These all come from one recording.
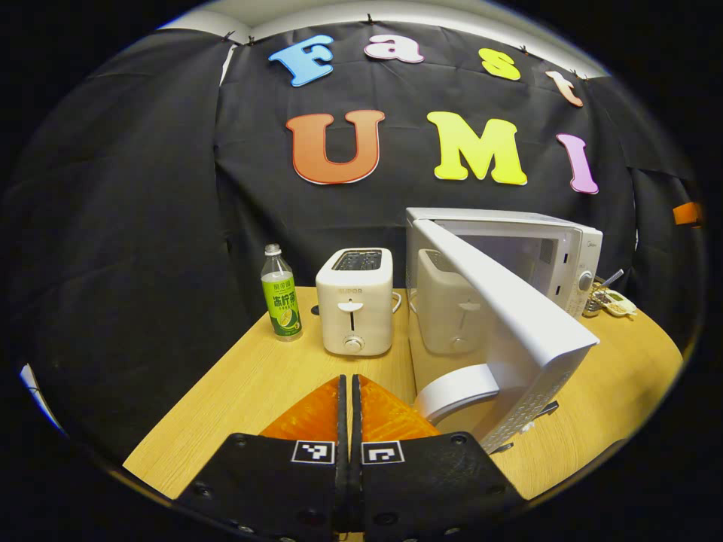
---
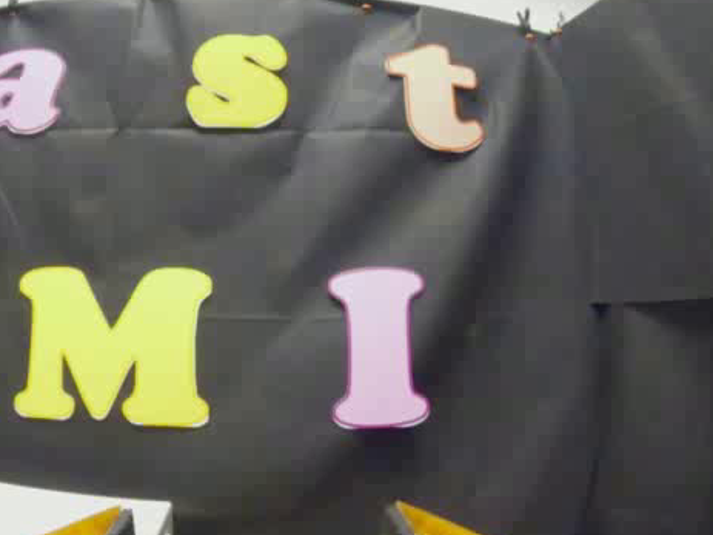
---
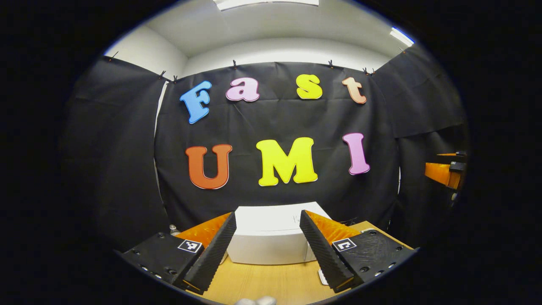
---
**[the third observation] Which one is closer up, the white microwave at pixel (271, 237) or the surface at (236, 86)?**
the white microwave at pixel (271, 237)

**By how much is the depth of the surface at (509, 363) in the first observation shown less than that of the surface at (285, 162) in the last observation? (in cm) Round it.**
66 cm

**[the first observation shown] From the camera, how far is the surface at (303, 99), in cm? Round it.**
~57 cm

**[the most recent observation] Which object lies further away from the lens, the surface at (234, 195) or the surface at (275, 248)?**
the surface at (234, 195)

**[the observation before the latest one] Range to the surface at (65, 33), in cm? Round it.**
~84 cm

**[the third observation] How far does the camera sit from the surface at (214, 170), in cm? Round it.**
~72 cm

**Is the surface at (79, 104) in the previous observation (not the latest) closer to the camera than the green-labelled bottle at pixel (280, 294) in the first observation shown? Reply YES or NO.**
NO

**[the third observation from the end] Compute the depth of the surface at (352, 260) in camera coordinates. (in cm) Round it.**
~43 cm

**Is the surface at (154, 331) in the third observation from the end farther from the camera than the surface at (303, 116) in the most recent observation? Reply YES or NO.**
NO

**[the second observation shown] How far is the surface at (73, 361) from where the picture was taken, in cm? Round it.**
~74 cm

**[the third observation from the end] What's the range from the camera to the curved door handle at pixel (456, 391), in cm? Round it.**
~10 cm

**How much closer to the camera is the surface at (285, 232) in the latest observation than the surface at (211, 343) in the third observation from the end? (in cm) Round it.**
30 cm

